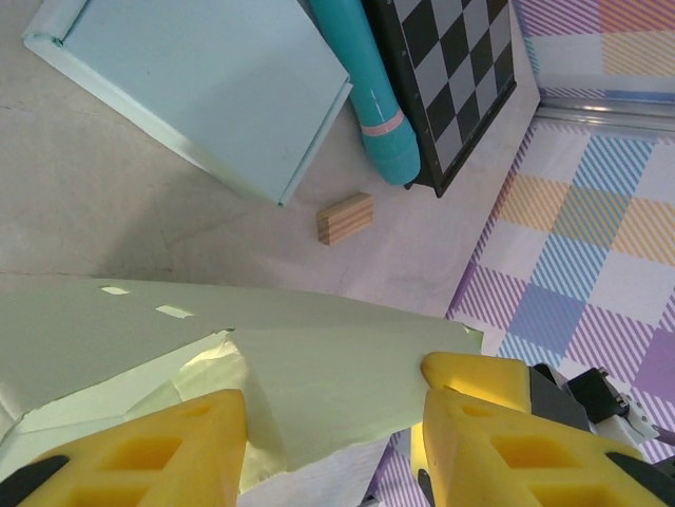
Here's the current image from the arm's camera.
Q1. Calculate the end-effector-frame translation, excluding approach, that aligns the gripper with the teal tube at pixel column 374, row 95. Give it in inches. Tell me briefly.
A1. 1.3 inches to the right and 1.7 inches up, roughly.

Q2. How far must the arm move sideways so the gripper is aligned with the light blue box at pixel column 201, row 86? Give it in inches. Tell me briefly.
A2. Maybe 2.6 inches to the left.

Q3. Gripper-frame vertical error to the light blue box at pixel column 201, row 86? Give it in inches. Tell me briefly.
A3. Jog 2.3 inches up.

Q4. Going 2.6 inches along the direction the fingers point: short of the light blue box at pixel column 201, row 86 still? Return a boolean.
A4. True

